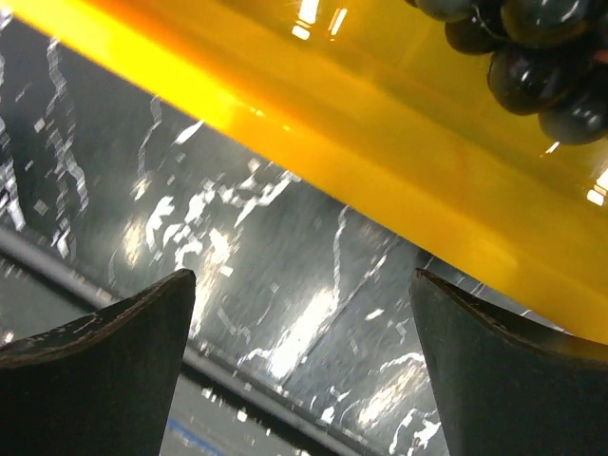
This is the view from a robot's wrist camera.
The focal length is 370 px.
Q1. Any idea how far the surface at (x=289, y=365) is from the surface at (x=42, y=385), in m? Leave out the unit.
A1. 0.161

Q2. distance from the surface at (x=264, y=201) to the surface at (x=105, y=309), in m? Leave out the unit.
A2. 0.081

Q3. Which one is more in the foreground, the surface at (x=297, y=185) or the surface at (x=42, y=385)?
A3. surface at (x=42, y=385)

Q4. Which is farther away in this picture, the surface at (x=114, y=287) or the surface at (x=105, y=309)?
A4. surface at (x=114, y=287)

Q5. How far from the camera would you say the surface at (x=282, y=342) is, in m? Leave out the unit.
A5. 0.205

